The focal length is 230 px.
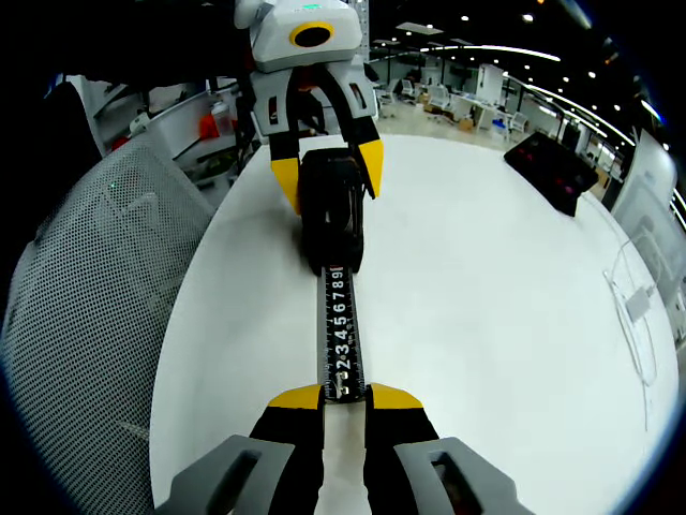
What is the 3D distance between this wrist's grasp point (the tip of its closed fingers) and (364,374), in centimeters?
1.1

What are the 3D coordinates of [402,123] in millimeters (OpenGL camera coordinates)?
(805, 2112, -2647)

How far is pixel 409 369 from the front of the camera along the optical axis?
133mm

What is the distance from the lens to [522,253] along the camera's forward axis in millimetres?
193

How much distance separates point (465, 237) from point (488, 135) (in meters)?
4.049

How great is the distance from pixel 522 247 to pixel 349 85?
237 mm

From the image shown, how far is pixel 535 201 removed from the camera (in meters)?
0.265

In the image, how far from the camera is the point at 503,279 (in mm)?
173

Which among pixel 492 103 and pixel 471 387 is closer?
pixel 471 387

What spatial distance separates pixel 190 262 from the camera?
22.8 cm

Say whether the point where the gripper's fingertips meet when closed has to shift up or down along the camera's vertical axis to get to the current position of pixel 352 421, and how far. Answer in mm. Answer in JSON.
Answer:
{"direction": "down", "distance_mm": 26}

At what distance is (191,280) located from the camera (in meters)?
0.182

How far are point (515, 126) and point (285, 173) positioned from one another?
4.823 metres

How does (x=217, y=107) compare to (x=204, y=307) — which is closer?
(x=204, y=307)

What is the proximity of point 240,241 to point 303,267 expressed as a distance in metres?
0.080

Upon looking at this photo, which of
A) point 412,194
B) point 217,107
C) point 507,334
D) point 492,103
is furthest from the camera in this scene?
point 492,103

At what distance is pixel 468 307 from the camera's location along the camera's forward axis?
0.522 ft

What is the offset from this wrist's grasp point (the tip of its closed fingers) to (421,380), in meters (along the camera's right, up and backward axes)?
(0.045, -0.007, -0.003)

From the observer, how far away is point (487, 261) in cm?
18.8

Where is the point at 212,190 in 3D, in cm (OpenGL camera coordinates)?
(-82.1, 51.0, -116.6)

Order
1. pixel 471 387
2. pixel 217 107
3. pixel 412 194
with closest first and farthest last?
pixel 471 387
pixel 412 194
pixel 217 107

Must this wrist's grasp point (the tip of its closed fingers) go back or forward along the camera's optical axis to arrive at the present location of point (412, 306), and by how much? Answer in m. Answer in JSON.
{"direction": "forward", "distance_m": 0.037}

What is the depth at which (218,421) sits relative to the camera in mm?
109

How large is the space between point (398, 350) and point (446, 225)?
144mm

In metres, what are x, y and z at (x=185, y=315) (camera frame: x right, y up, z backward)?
(-0.138, -0.037, -0.159)

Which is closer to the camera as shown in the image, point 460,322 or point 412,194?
point 460,322

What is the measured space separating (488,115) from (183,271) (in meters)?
4.454
